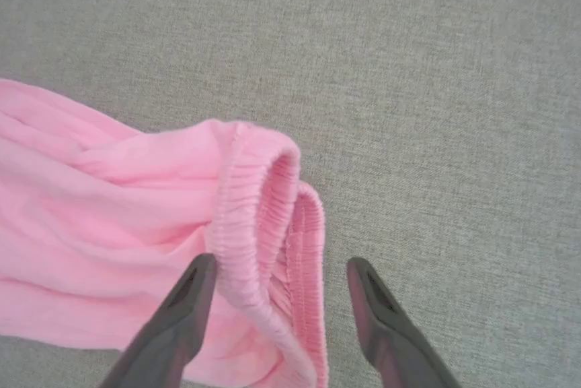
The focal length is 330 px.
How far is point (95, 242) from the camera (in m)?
0.173
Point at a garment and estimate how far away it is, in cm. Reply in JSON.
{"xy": [30, 215], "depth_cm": 18.0}
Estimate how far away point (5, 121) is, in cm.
18.6
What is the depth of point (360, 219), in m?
0.154
